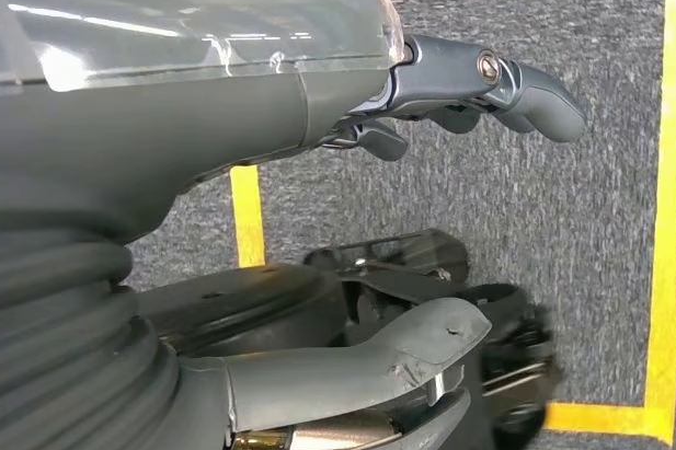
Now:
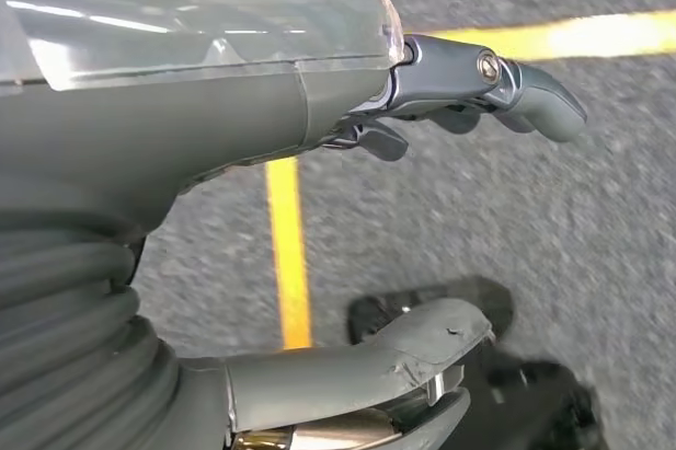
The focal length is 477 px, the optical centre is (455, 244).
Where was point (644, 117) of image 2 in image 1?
[594, 48]
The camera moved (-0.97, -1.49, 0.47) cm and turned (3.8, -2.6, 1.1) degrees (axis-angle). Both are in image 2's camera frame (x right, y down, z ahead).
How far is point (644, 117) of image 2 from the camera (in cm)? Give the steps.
Same point in image 1: (594, 48)
Lens distortion: small
Without the rotation = (594, 48) rotated by (-3.8, 2.6, -1.1) degrees = (611, 79)
Disparity in y = 79 - 117 = -38 px
Pixels from centre = 79 - 244 = -165 px
Depth = (focal length * move down - pixels from centre * move ahead) / disparity = (477 * (-1.49) - (-165) * 0.47) / (-38) = (-710.73 - (-77.55)) / (-38) = -633.18 / (-38) = 16.7 cm
